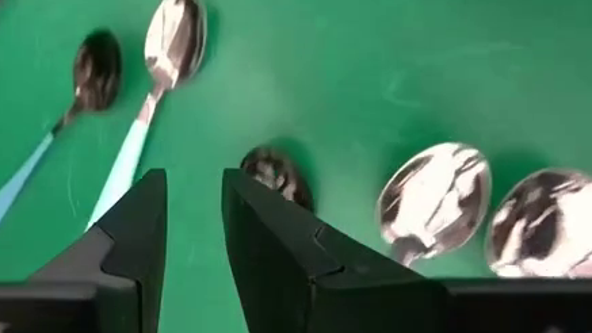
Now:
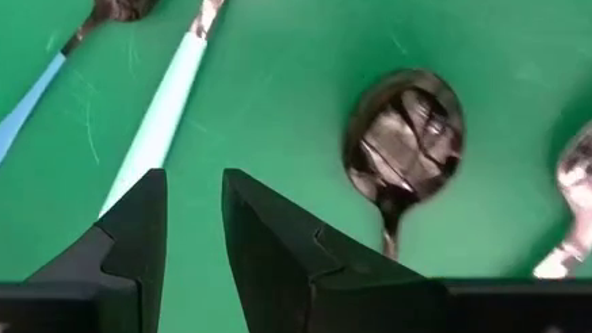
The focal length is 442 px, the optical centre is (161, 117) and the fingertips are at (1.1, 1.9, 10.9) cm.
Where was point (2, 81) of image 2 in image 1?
[6, 155]
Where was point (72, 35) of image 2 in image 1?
[60, 120]
